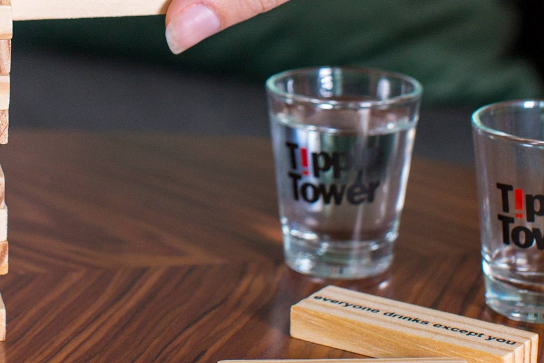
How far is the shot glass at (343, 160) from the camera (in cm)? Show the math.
Edge pixels: (343, 67), (343, 279)
Physical span ≈ 6.9 cm
Apparent span = 279 - 67 = 212 px
Focal length ≈ 2500 px
Depth = focal length × physical span / apparent span = 2500 × 6.9 / 212 = 81.4 cm
